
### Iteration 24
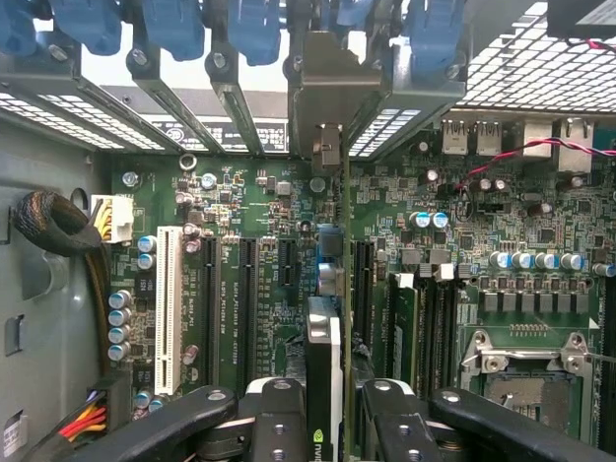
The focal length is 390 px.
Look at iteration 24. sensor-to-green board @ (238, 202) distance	21.0 cm
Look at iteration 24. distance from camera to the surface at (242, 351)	20.9 cm

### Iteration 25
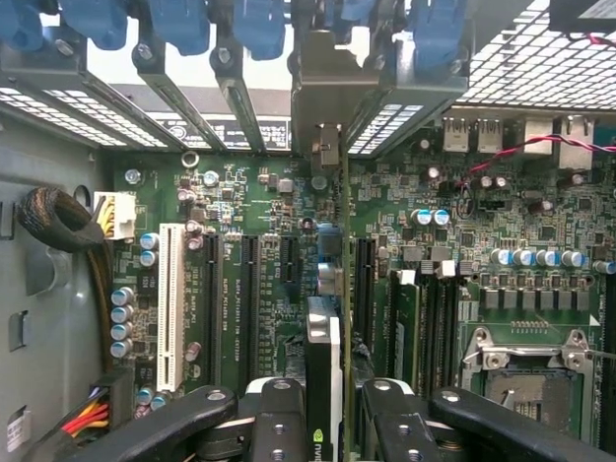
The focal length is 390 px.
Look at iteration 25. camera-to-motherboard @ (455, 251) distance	21.5 cm
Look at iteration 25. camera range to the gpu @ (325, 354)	12.5 cm
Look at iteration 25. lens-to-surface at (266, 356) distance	21.1 cm
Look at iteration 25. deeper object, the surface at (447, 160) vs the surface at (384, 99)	the surface at (447, 160)
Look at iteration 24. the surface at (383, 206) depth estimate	21.2 cm
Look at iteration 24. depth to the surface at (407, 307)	18.9 cm
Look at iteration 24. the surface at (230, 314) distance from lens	20.9 cm
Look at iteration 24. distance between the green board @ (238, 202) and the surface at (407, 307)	10.3 cm
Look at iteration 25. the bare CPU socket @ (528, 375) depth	21.5 cm
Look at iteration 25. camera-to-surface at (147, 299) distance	20.8 cm
